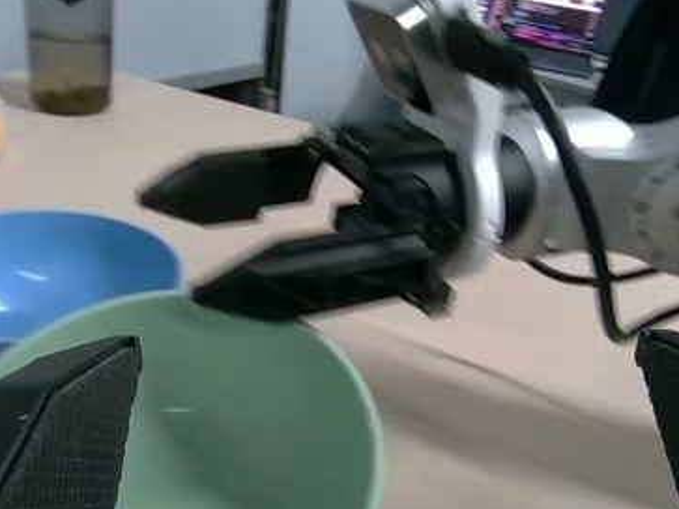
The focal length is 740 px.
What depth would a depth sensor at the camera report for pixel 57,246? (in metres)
0.396
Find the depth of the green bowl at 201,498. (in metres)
0.249
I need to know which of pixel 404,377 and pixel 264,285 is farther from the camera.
pixel 404,377
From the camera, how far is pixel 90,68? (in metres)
0.734
